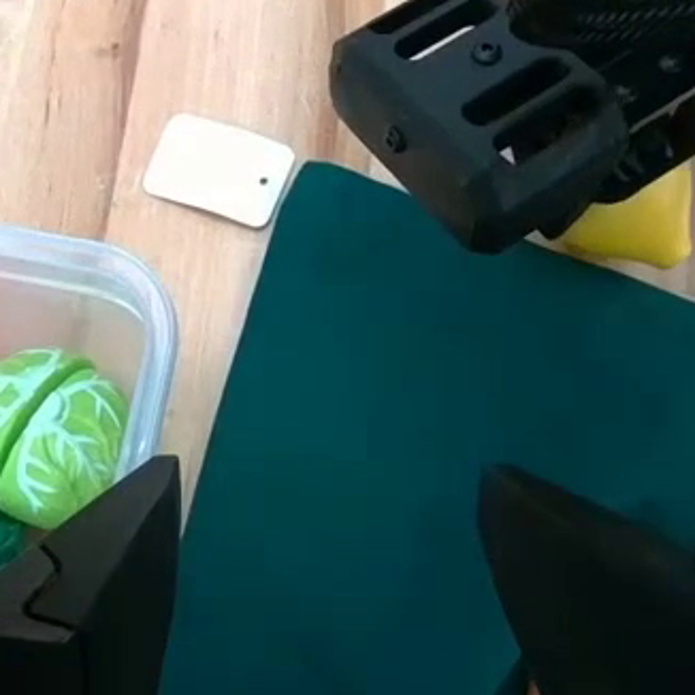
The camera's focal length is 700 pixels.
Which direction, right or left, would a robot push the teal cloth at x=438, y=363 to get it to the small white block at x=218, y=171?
left
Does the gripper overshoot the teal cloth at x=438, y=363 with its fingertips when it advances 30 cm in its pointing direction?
yes
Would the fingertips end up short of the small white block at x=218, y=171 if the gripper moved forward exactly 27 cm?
no
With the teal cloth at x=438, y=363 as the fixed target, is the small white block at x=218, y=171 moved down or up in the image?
down
